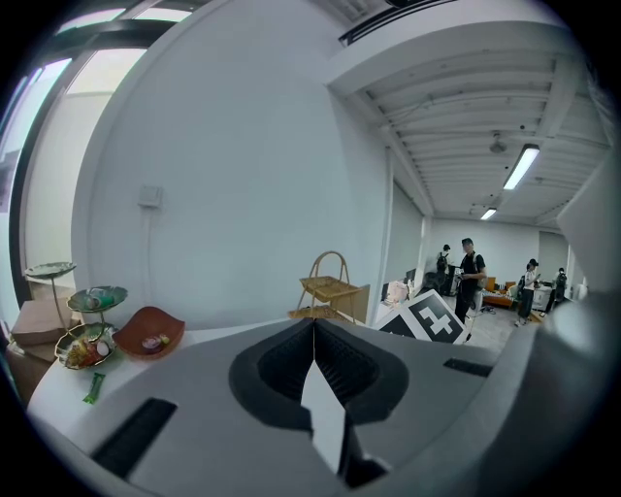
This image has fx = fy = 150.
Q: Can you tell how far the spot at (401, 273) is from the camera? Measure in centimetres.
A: 260
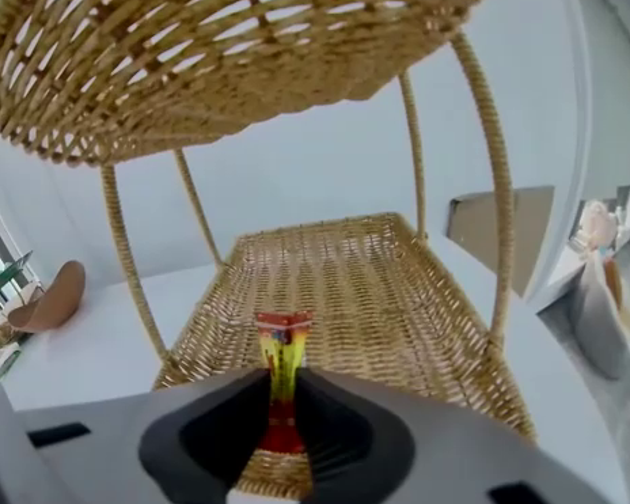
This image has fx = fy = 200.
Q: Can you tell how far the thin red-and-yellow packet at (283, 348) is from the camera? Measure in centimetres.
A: 11
